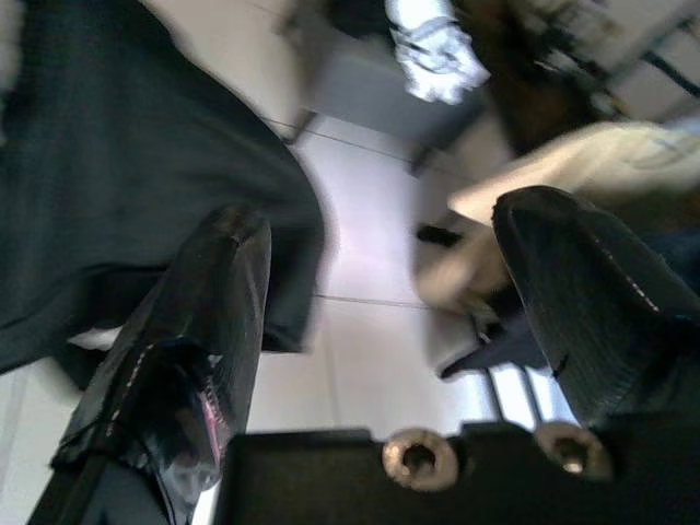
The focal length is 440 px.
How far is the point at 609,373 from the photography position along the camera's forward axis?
0.216 feet

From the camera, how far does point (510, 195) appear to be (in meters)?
0.10

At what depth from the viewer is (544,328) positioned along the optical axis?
0.268ft

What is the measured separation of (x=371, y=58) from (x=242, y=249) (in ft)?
3.20

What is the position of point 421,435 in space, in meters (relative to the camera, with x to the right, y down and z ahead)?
(0.009, 0.022, 0.052)

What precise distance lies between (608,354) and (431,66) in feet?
3.46

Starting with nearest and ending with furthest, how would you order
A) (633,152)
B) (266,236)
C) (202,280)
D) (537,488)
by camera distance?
1. (537,488)
2. (202,280)
3. (266,236)
4. (633,152)

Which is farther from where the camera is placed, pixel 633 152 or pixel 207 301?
pixel 633 152

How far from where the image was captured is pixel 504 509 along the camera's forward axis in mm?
44

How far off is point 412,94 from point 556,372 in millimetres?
1036

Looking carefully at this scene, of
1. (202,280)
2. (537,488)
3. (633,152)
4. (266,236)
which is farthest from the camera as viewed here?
(633,152)

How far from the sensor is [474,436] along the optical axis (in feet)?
0.17

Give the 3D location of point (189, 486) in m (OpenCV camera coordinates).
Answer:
(-0.024, 0.036, 0.066)

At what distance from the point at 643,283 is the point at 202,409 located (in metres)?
0.07

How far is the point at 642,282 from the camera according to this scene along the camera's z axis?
0.06 meters

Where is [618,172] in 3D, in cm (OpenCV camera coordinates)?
(52.2, -15.7, 81.4)

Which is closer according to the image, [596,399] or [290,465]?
[290,465]

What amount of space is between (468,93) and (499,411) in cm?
80.1

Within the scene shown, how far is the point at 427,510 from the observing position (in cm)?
4.4

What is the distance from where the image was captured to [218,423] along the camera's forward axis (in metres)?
0.07

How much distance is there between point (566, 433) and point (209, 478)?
5.4 centimetres

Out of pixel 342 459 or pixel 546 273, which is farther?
pixel 546 273

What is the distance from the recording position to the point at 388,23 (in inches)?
38.64
